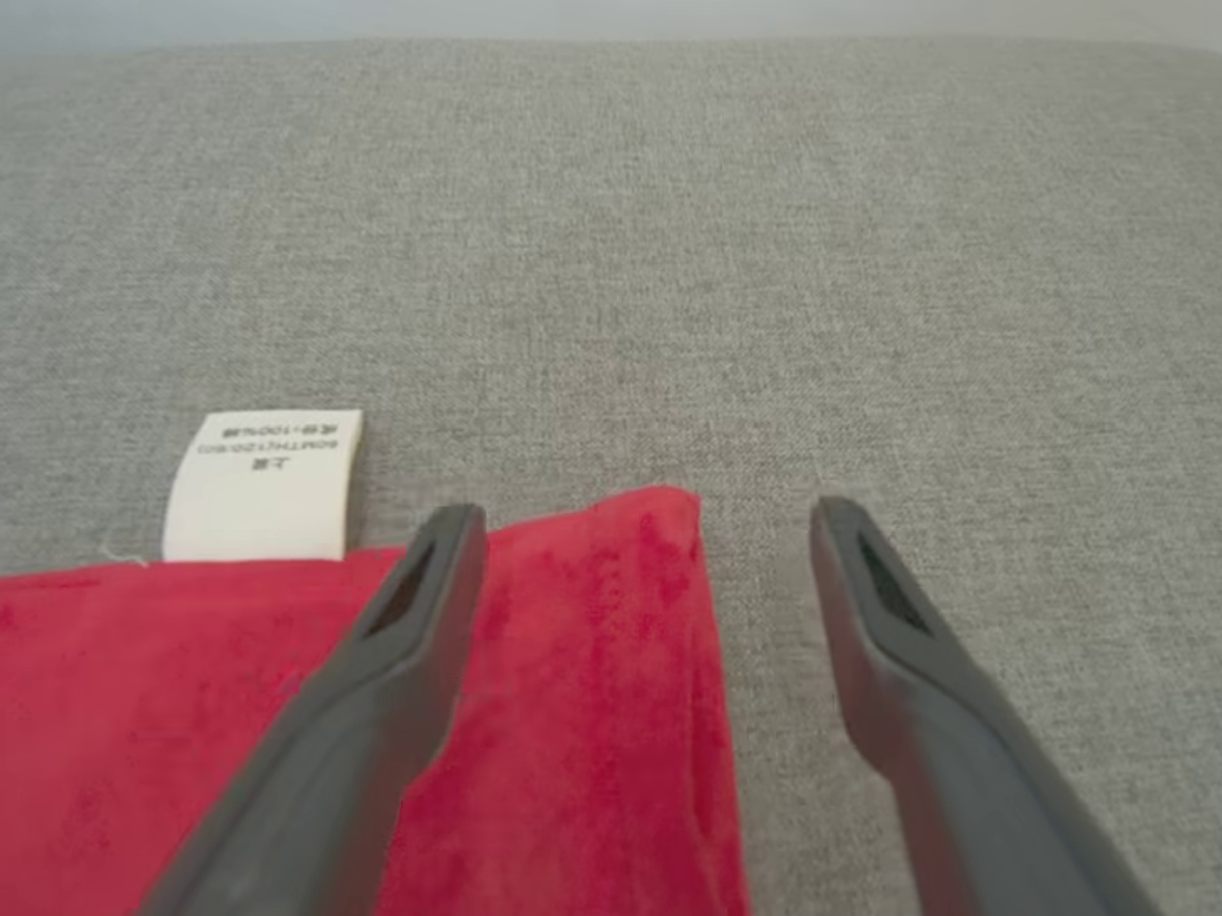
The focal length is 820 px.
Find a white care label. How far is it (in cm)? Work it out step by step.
Location: (268, 458)
Edge pixels: (173, 485), (348, 485)
Size in the image = 348 − 173 = 175 px
Real size ≈ 2.9 cm
Depth = focal length × real size ÷ size in the image = 820 × 2.9 ÷ 175 = 13.6 cm
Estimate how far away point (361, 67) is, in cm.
22.9
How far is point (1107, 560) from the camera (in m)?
0.147
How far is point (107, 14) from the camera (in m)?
0.350
